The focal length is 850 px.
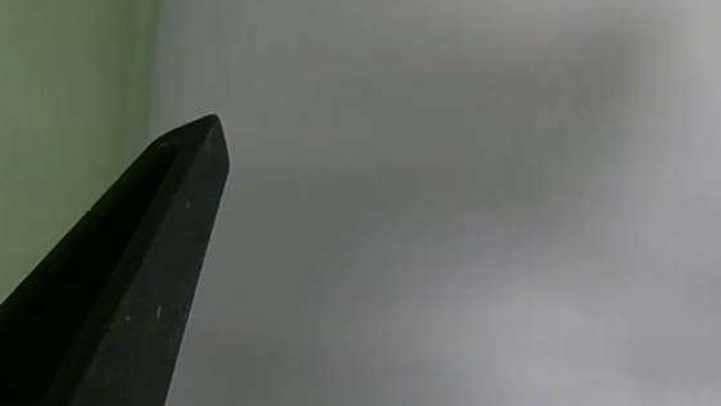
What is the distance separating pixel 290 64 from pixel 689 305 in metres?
0.12

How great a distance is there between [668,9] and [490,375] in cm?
10.1

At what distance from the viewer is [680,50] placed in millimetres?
203

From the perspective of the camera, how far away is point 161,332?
10.2 centimetres

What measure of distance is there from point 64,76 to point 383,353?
101mm

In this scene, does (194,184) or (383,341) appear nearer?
(194,184)

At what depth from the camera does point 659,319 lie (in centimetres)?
20.4

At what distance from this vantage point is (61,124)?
21.2cm

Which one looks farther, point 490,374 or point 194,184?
point 490,374

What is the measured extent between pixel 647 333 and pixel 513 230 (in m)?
0.04

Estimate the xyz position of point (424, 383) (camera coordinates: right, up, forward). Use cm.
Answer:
(1.6, -4.4, 20.9)

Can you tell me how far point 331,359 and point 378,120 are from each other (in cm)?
6.0

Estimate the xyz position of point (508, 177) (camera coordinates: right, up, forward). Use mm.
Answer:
(37, 6, 206)

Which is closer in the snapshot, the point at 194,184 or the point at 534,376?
the point at 194,184

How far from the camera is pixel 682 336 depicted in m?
0.20

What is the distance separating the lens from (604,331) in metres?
0.20

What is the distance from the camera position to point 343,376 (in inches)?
8.28

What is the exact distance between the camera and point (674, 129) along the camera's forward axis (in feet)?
0.67

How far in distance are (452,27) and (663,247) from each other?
0.08 m

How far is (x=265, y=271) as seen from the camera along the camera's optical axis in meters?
0.21

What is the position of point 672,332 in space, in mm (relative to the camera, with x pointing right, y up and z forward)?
(78, -32, 204)
